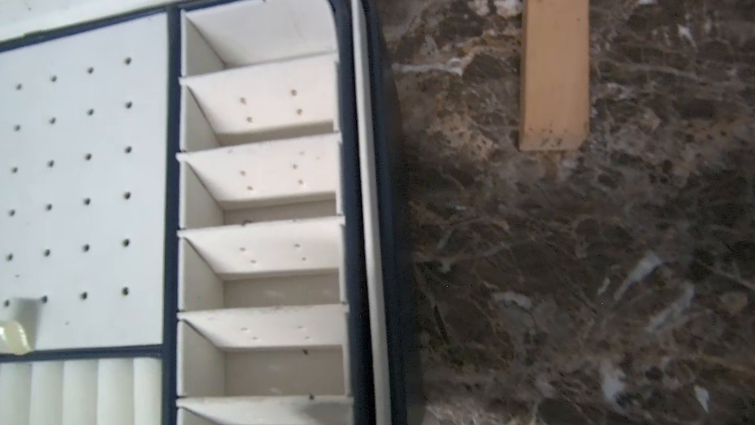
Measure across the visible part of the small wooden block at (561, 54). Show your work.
True size ≈ 2.6 cm
Opposite edges: (523, 54), (589, 54)
Apparent size = 589 - 523 = 66 px
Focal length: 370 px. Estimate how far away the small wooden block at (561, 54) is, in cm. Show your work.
Depth = focal length × true size / apparent size = 370 × 2.6 / 66 = 14.6 cm
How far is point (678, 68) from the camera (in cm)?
15.5
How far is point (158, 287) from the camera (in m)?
0.119
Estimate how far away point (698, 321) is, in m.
0.140
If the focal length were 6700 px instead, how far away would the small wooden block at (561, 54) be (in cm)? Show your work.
Depth = focal length × true size / apparent size = 6700 × 2.6 / 66 = 263.9 cm
